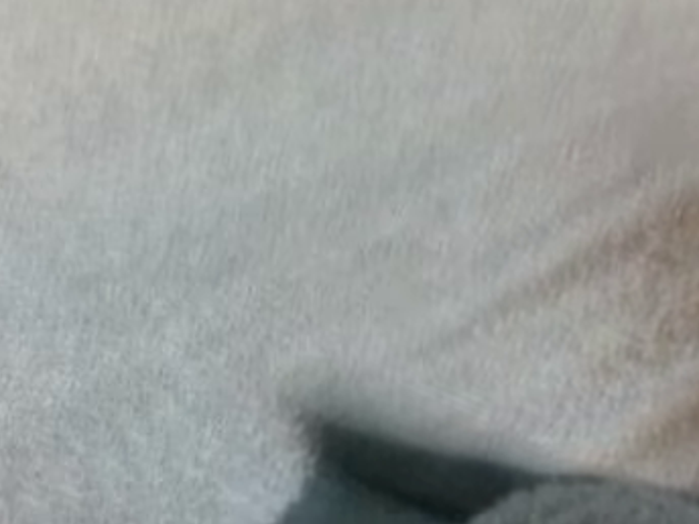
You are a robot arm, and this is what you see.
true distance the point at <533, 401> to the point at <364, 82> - 13.8 centimeters.
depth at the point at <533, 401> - 45.8 centimeters.
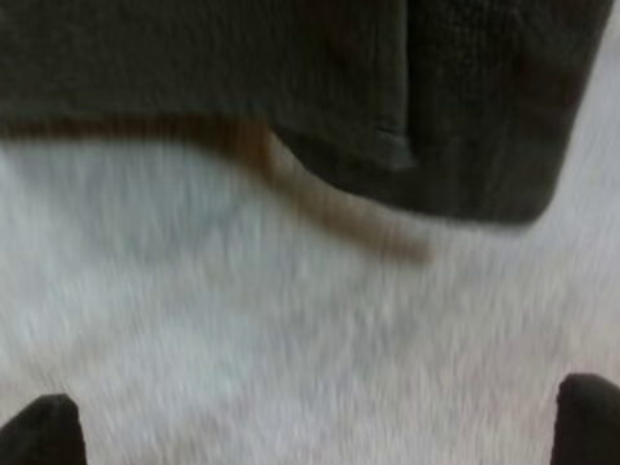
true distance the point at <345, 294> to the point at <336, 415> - 4.3 centimeters.
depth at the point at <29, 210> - 26.9 centimeters.
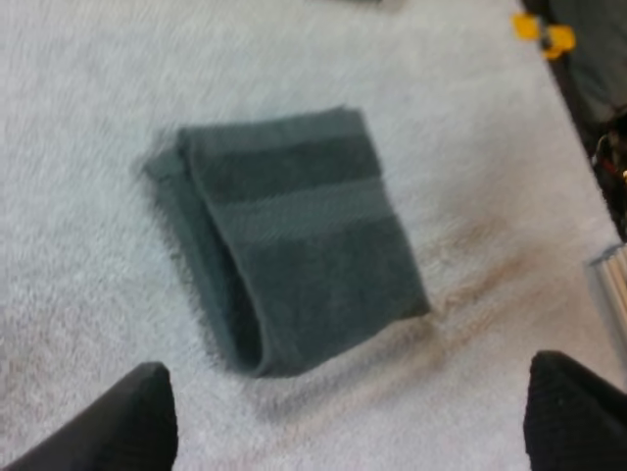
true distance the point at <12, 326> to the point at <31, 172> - 7.2 centimeters.
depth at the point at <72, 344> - 27.0 centimeters.
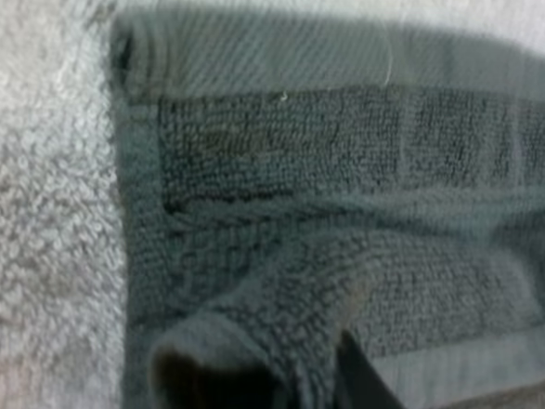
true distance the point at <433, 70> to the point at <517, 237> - 5.6 centimeters.
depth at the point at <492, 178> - 15.1 centimeters.
